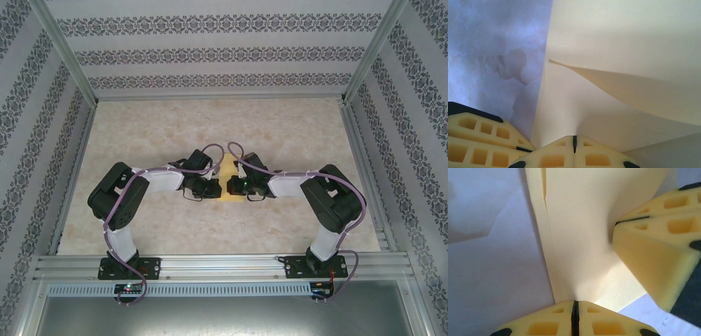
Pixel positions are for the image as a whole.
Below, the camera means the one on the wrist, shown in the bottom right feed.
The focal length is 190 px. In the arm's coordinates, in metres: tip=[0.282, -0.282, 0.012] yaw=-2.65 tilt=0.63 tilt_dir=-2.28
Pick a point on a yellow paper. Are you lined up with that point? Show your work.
Yellow paper: pixel (591, 202)
Spot straight below the gripper: (574, 308)
Error right in the image: about 0.007 m
Error up in the image: about 0.053 m
Image right, in the arm's axes = (cos(yaw), sin(yaw)) = (cos(-2.65), sin(-2.65)) = (-0.882, -0.472)
Image up, in the arm's axes = (-sin(yaw), cos(yaw)) = (0.472, -0.882)
Move = error right * image right + error up * image up = 0.007 * (-0.882, -0.472) + 0.053 * (0.472, -0.882) = (0.019, -0.050) m
New position = tip + move = (0.282, -0.282) + (0.019, -0.050) = (0.301, -0.332) m
Length of the move = sqrt(0.019^2 + (-0.050)^2) = 0.053 m
Lined up (within 0.02 m)? 0.053 >= 0.02, so no
